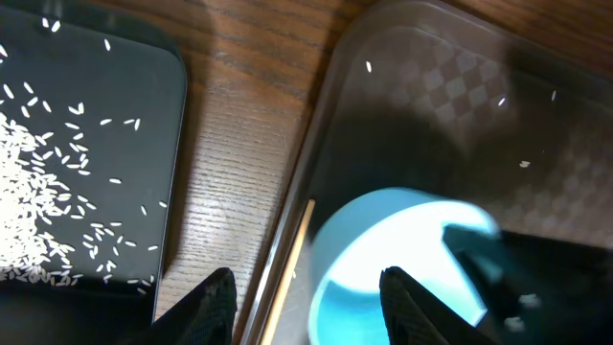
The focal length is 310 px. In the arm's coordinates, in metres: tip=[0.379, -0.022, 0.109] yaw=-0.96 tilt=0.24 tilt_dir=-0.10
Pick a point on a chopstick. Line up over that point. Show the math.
Chopstick: pixel (297, 247)
Spot straight below the gripper: (279, 176)
Error right in the picture ≈ 0.012 m
Error up in the picture ≈ -0.052 m
Picture right, in the arm's axes = (cos(yaw), sin(yaw)) = (cos(-0.96), sin(-0.96)) = (0.574, -0.819)
Picture up, in the arm's axes = (-sin(yaw), cos(yaw)) = (0.819, 0.574)
Move = error right × picture right + error up × picture up = 0.012 × (0.574, -0.819) + (-0.052) × (0.819, 0.574) = (-0.036, -0.040) m
Goal = tip + move = (0.379, -0.022) + (-0.036, -0.040) = (0.343, -0.062) m
Length of the move = √((-0.036)² + (-0.040)²) = 0.054 m
Lined up before moving (within 0.02 m)? 0.054 ≥ 0.02, so no
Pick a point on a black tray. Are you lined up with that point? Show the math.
Black tray: pixel (126, 80)
Spot straight below the gripper: (279, 176)
Error right in the picture ≈ -0.085 m
Error up in the picture ≈ 0.061 m
Picture right, in the arm's axes = (cos(yaw), sin(yaw)) = (cos(-0.96), sin(-0.96)) = (0.574, -0.819)
Picture up, in the arm's axes = (-sin(yaw), cos(yaw)) = (0.819, 0.574)
Move = error right × picture right + error up × picture up = -0.085 × (0.574, -0.819) + 0.061 × (0.819, 0.574) = (0.001, 0.105) m
Goal = tip + move = (0.379, -0.022) + (0.001, 0.105) = (0.380, 0.083) m
Length of the move = √(0.001² + 0.105²) = 0.105 m
Lined up (within 0.02 m)? 0.105 ≥ 0.02, so no
